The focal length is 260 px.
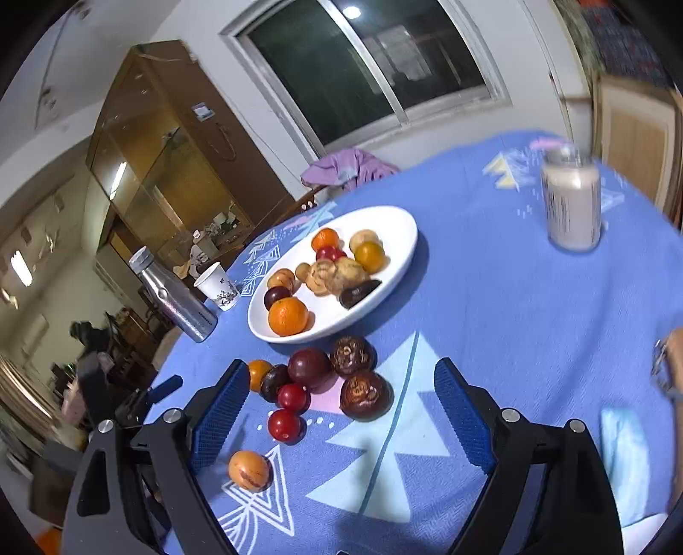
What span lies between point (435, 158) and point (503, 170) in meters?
0.210

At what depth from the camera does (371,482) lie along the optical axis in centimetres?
15.0

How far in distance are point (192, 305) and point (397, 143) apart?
4.037 ft

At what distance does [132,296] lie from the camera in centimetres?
347.3

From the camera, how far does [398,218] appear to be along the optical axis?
34.2 cm

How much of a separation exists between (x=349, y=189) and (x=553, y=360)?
1110 mm

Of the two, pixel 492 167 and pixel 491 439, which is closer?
pixel 491 439

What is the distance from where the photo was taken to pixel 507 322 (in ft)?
0.609

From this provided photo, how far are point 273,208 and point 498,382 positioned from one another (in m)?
1.437

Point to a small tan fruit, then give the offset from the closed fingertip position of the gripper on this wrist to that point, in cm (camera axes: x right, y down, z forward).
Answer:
[249, 470], offset (-8.1, 11.6, 4.6)

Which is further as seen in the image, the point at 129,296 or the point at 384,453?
the point at 129,296

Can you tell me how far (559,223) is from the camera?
6.99 inches

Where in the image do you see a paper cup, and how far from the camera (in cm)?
(218, 286), 47.8 cm

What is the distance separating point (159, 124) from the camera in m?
0.921

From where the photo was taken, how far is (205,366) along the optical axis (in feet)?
1.275

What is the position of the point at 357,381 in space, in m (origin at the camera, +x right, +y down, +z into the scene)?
(0.011, 0.072, 0.203)

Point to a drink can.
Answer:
(569, 204)

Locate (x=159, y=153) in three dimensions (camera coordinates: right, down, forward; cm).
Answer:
(-104.1, -77.9, 106.0)

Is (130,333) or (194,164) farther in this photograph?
(130,333)

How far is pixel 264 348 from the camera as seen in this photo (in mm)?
339

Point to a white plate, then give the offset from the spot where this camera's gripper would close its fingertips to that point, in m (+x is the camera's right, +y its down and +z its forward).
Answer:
(401, 229), offset (0.075, -0.116, 0.202)

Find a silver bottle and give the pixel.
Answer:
[174, 299]
